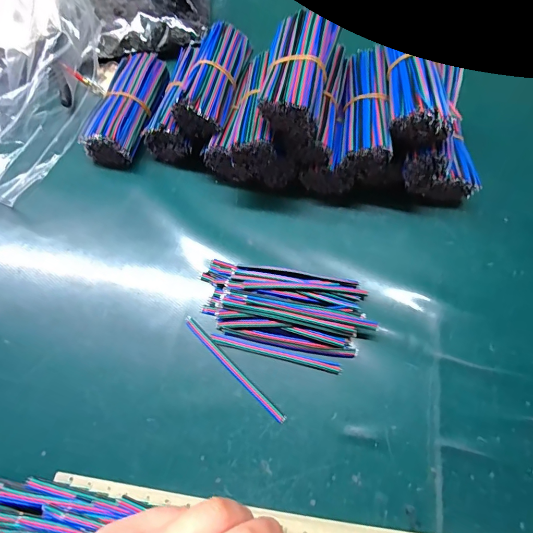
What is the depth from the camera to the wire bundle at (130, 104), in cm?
33.1
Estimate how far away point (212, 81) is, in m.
0.289
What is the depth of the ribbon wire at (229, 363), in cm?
26.4
